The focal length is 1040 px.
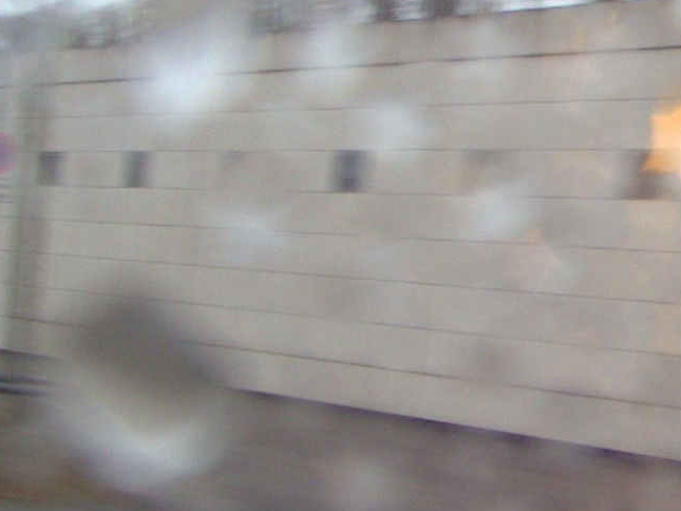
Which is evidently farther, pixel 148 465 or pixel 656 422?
pixel 656 422

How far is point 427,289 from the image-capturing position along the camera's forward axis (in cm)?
1454

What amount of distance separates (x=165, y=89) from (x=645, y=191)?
9160mm

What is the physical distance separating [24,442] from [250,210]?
27.9ft

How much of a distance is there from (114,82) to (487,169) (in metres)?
8.18

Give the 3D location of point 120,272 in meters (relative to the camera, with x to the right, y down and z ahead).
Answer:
(-3.68, 0.34, 18.89)

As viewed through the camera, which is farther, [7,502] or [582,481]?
[582,481]

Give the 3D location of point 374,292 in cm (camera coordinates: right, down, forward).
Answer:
(52, 52, 1518)

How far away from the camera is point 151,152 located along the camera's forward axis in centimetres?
1871

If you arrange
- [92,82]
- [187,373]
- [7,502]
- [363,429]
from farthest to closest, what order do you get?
[92,82] → [187,373] → [363,429] → [7,502]

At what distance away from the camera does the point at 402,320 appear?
14.7 meters

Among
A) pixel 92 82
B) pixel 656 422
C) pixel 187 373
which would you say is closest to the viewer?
pixel 656 422

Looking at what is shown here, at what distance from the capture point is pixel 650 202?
1245 centimetres

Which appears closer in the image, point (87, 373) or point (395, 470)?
point (395, 470)

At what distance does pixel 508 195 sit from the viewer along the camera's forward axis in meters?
13.9

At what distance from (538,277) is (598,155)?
65.5 inches

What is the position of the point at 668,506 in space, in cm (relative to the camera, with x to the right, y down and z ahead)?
(294, 216, 889)

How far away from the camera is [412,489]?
29.5ft

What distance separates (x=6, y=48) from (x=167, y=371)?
17.5 ft

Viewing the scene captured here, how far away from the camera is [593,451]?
41.0 ft

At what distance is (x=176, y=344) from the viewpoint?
58.3 ft

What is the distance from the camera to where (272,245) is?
54.5ft

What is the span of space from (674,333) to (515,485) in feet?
12.0
